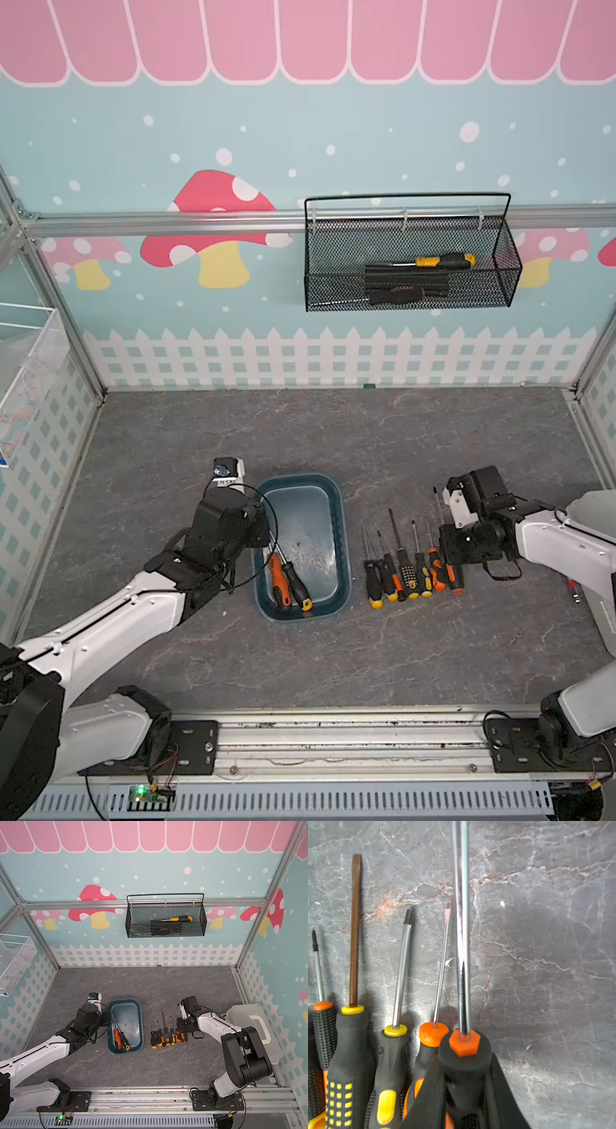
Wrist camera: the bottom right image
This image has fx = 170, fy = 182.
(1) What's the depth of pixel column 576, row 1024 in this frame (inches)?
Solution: 4.1 inches
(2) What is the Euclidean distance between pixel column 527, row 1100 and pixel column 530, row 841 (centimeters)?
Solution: 15.1 centimeters
